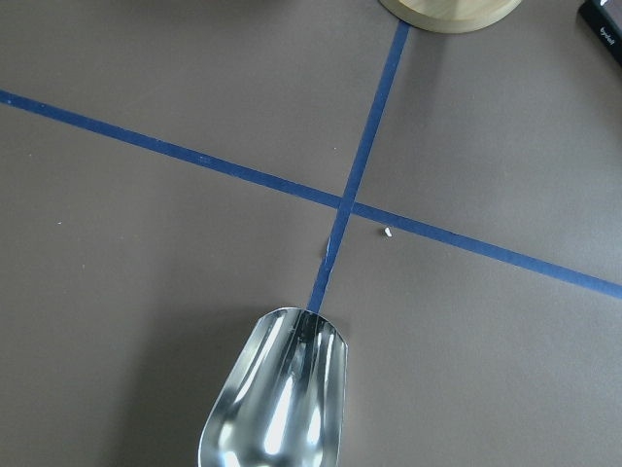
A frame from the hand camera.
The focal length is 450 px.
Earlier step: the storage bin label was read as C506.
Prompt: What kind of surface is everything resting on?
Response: A plain grey surface

Prompt: What's the z-distance of the spot at pixel [305, 101] from the camera, in centimeters?
Response: 36.3 cm

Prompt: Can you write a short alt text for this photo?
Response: A shiny metal scoop points toward crossing blue lines, seen from above.

Prompt: Tell me the distance from the viewpoint to the spot at pixel [65, 381]. Use centimeters.
Response: 34.9 cm

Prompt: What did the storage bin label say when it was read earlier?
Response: The storage bin label was read as C506.

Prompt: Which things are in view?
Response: There is a shiny metal scoop, part of a round light wooden object, part of a black object with small white lettering, blue lines and a tiny pale speck.

Prompt: For this image, determine the depth of the spot at pixel [433, 433]. Use centimeters.
Response: 34.8 cm

Prompt: Compute the depth of the metal scoop at [277, 399] in camera coordinates. Use centimeters.
Response: 32.5 cm

